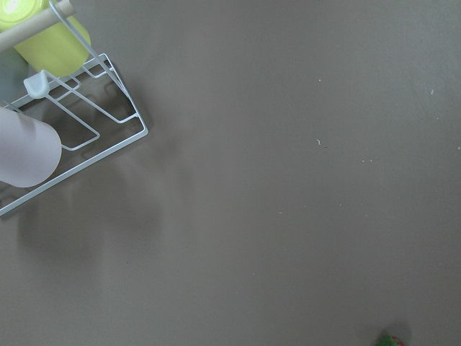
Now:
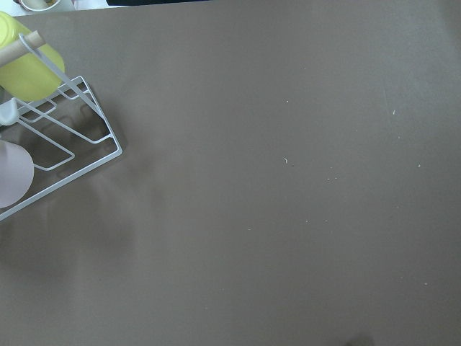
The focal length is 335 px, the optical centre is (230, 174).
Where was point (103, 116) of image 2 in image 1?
[128, 95]
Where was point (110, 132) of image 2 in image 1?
[136, 112]
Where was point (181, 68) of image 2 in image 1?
[207, 45]
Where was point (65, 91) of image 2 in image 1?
[90, 69]
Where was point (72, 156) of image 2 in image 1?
[97, 135]
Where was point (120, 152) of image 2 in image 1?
[146, 132]
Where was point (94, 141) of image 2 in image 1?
[119, 120]
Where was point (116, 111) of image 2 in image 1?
[141, 90]
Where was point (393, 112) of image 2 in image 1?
[431, 92]
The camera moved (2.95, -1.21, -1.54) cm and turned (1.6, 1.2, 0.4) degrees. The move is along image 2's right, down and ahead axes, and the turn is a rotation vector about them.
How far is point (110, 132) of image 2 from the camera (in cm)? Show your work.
In image 1: (136, 112)
Lens distortion: small
Corrected for the turn = (136, 112) rotated by (-1.6, -1.2, -0.4) degrees = (128, 122)
Parallax in x = 128 - 110 = 18 px
Pixels from centre = 128 - 230 = -102 px
Depth = (focal length * move right - pixels from centre * move ahead) / parallax = (335 * 2.95 - (-102) * (-1.54)) / 18 = (988.25 - 157.08) / 18 = 831.17 / 18 = 46.2 cm
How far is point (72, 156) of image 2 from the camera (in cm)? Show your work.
In image 1: (97, 135)
Lens distortion: small
Corrected for the turn = (97, 135) rotated by (-1.6, -1.2, -0.4) degrees = (89, 145)
Parallax in x = 89 - 72 = 17 px
Pixels from centre = 89 - 230 = -141 px
Depth = (focal length * move right - pixels from centre * move ahead) / parallax = (335 * 2.95 - (-141) * (-1.54)) / 17 = (988.25 - 217.14) / 17 = 771.11 / 17 = 45.4 cm
